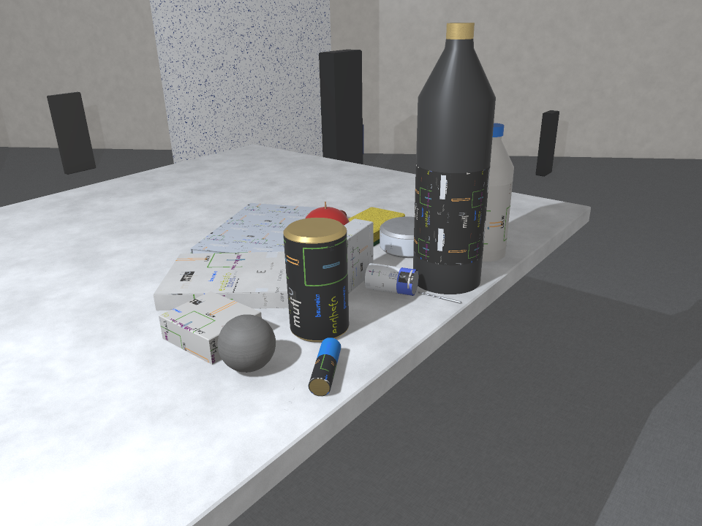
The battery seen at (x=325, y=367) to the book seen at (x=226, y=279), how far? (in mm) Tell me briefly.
Just about 233 mm.
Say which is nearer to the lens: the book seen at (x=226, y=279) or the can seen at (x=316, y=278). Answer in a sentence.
The can is the nearer one.
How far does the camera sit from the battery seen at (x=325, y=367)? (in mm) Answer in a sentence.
It's 540 mm away.
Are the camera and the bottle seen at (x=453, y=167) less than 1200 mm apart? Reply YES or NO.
YES
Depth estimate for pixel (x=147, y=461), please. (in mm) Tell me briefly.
462 mm from the camera.
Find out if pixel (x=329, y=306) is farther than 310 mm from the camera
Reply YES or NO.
YES
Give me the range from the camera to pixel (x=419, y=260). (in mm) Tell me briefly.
721 mm, roughly.
